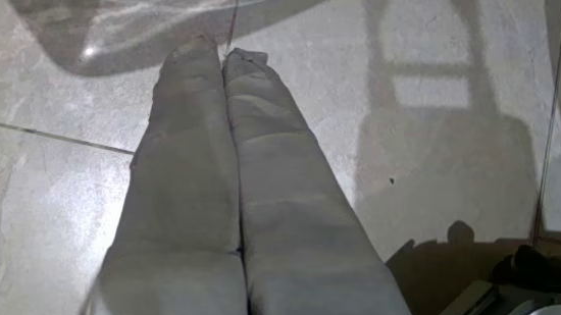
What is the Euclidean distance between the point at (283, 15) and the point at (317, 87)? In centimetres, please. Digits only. 8.2
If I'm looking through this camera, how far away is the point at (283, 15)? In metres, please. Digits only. 0.687
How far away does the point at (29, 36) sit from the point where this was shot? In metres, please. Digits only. 0.634
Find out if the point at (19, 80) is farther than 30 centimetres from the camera Yes
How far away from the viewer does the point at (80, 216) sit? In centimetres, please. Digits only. 64.0
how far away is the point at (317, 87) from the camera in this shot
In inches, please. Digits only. 27.2
